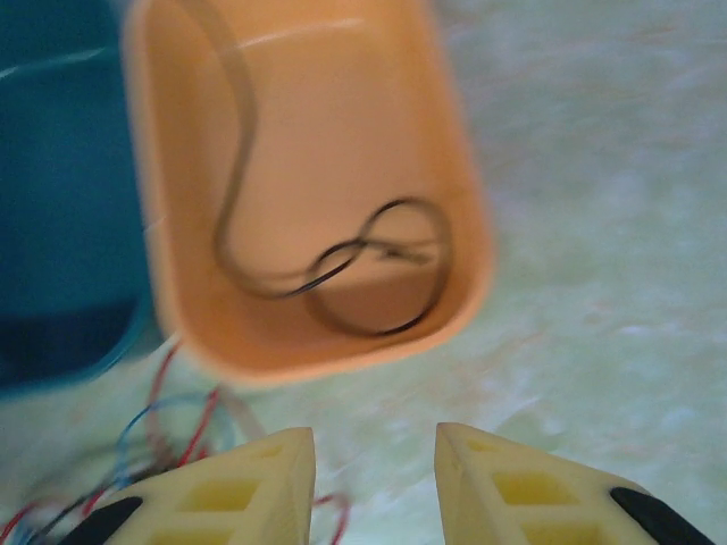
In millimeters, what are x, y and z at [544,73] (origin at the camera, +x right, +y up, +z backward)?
(120, 135, -297)

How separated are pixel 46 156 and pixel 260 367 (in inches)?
8.87

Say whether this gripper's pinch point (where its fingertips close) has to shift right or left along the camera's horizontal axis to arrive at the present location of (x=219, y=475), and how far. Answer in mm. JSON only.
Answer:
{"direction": "left", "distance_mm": 26}

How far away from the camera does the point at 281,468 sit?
72mm

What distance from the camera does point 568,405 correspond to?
261 mm

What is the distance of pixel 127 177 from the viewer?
29.4 centimetres

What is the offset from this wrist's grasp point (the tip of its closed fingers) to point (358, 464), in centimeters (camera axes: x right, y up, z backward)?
(-0.7, -7.7, -16.9)

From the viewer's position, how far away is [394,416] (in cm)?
26.5

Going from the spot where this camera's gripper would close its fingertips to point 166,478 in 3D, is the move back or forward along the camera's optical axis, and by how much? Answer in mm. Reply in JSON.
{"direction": "back", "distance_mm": 23}

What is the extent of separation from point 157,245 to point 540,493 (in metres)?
0.206

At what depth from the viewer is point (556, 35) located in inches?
11.84

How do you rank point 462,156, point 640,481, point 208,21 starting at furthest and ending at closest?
1. point 208,21
2. point 640,481
3. point 462,156

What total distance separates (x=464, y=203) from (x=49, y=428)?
28.6 centimetres

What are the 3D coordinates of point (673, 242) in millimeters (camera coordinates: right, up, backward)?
(192, 19, -274)

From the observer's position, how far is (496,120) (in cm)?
29.3

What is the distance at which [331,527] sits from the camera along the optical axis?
25.7 cm

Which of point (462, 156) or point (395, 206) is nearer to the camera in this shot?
point (462, 156)

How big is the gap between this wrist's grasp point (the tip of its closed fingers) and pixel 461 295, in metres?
0.145

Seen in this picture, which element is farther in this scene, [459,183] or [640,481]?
[640,481]

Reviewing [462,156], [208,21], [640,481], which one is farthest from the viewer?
[208,21]

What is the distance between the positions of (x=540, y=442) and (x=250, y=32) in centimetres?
32.0

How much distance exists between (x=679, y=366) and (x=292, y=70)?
309 mm

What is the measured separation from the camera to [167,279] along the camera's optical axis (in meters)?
0.218

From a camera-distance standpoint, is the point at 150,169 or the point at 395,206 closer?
the point at 150,169

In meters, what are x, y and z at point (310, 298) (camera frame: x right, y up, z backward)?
(-0.035, -0.015, -0.274)

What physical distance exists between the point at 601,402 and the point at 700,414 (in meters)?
0.057

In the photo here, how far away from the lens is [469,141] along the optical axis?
291 mm
